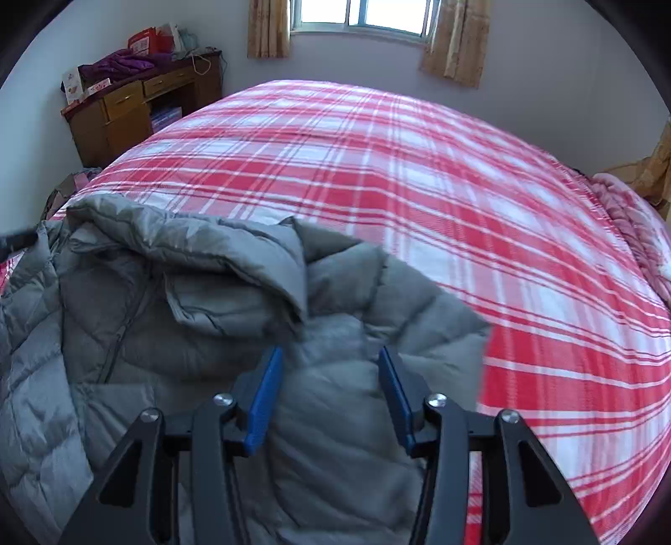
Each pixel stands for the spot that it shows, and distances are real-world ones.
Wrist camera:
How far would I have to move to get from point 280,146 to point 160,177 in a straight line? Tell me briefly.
Roughly 18.9 cm in a straight line.

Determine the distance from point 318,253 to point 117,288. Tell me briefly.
~16.1 cm

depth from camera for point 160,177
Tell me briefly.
29.5 cm.

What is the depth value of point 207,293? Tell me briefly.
Estimated at 13.6 cm.

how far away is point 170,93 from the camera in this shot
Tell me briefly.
114.2 cm or so.

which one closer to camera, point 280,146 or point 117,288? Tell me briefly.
Point 117,288, it seems.

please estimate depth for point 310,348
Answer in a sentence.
That's 13.4 cm.

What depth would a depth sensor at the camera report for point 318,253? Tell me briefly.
17.7 cm or so.

